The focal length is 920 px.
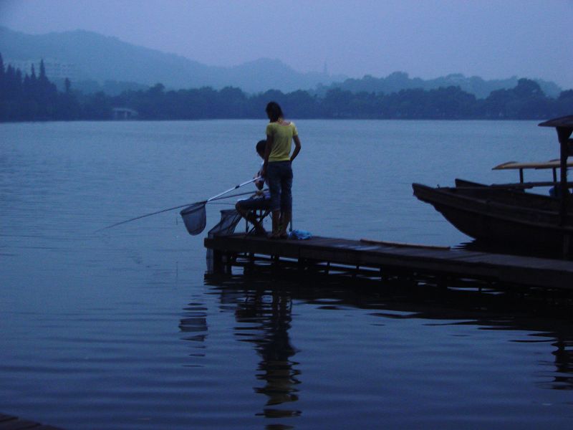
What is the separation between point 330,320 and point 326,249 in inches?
113

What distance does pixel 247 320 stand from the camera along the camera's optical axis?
1127cm

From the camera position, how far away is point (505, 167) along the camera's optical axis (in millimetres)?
18797

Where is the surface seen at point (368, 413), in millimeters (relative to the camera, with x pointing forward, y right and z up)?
(7523, 673, -1631)

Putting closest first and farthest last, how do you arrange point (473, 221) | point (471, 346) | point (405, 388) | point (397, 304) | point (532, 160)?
1. point (405, 388)
2. point (471, 346)
3. point (397, 304)
4. point (473, 221)
5. point (532, 160)

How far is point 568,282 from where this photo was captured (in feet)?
37.9

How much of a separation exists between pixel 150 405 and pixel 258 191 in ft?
21.9

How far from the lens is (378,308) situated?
1216 centimetres

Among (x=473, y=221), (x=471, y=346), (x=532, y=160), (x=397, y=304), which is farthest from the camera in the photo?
(x=532, y=160)

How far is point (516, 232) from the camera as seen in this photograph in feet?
57.5

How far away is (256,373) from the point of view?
8.69 meters

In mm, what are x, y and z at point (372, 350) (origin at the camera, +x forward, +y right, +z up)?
(9680, 911, -1426)

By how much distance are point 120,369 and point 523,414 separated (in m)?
3.71

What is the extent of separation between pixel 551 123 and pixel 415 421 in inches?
366

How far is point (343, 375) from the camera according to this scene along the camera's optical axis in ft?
28.2

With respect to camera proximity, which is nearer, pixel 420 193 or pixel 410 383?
pixel 410 383

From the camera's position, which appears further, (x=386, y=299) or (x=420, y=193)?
(x=420, y=193)

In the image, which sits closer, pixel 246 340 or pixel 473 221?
pixel 246 340

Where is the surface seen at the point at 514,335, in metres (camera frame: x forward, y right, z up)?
(10.59, 2.64, -1.39)

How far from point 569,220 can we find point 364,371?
352 inches

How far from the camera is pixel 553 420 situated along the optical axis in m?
7.47

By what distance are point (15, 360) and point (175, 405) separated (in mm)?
2243

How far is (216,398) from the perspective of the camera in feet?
25.9
